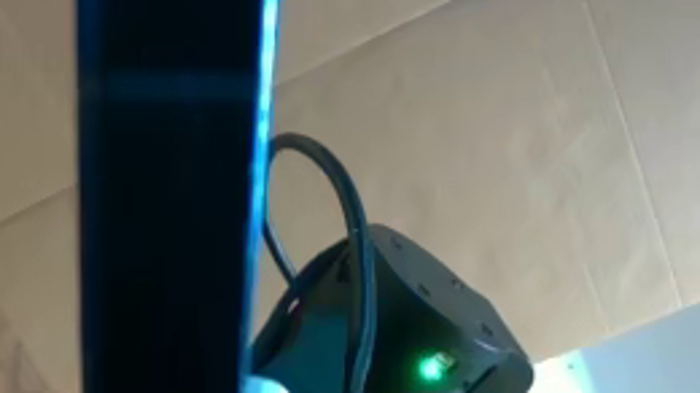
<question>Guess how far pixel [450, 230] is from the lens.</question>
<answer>0.945 meters</answer>
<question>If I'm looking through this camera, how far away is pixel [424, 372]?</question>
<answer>0.275 meters</answer>
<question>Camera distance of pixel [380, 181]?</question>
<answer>0.922 meters</answer>
